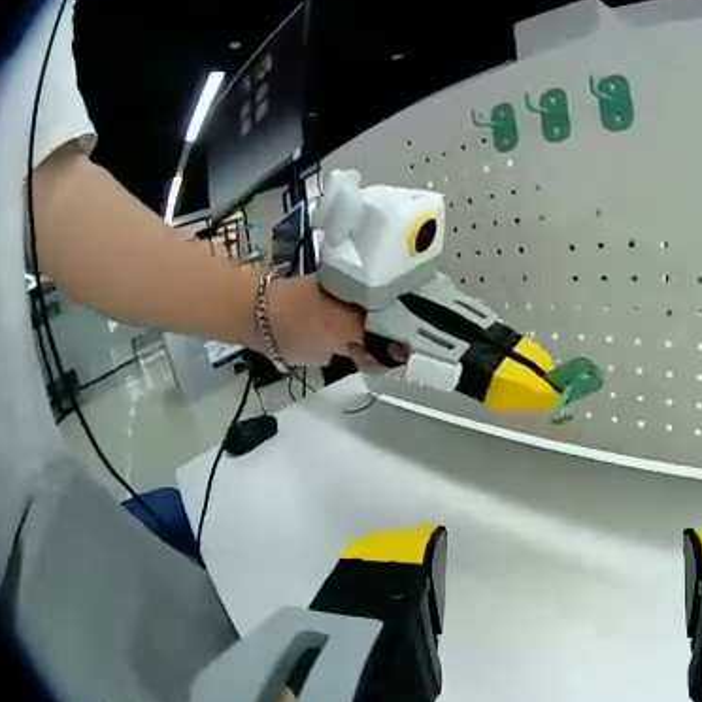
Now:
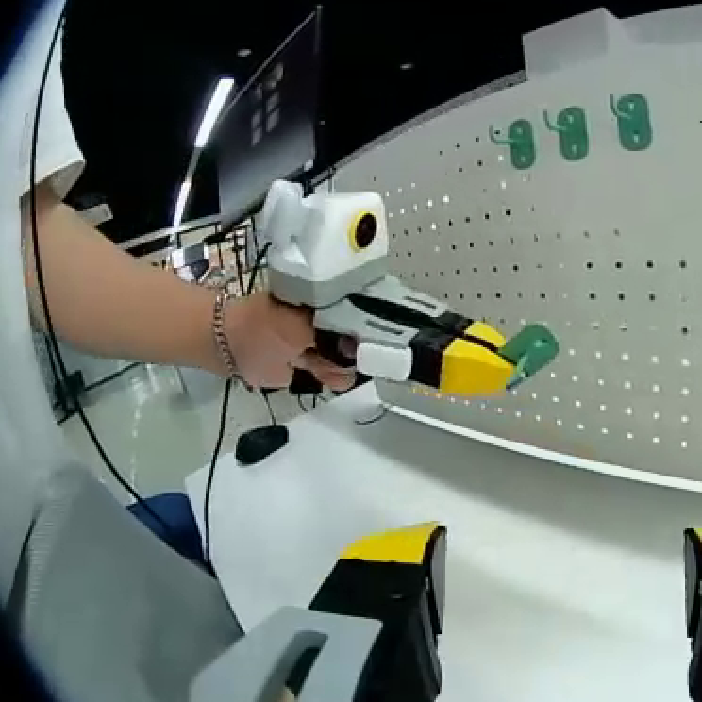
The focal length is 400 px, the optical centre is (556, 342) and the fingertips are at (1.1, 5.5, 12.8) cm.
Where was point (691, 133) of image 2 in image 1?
[673, 113]
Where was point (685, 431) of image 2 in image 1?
[670, 414]
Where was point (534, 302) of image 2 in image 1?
[518, 285]
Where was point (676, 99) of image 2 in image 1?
[658, 79]
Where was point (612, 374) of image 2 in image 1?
[596, 357]
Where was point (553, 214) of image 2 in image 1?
[536, 196]
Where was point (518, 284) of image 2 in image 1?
[501, 267]
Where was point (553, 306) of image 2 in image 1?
[536, 289]
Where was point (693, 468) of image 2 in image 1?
[679, 453]
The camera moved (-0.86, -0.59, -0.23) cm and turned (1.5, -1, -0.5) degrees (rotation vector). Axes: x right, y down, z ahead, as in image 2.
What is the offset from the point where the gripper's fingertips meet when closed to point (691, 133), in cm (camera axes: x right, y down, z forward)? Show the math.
Match in image 1: (673, 113)
Lens distortion: too large to triangulate
Depth by eye ~ 24.4 cm
Right of the camera ~ 9.5 cm
Down from the camera ~ -14.9 cm
Offset = (right, down, depth) - fingertips = (9.5, -14.9, 24.4) - (1.1, 5.5, 12.8) = (8.4, -20.4, 11.6) cm
Between the fingers? no
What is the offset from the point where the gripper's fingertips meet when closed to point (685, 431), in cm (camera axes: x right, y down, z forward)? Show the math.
Match in image 1: (670, 414)
Lens distortion: small
Without the rotation = (670, 414) rotated by (-1.5, 1, 0.5) degrees = (678, 426)
Disparity in x = 678 - 685 = -7 px, too small to triangulate
Depth by eye ~ 32.6 cm
Right of the camera ~ 11.1 cm
Down from the camera ~ 7.6 cm
Offset = (right, down, depth) - fingertips = (11.1, 7.6, 32.6) - (1.1, 5.5, 12.8) = (10.0, 2.1, 19.8) cm
Between the fingers? no
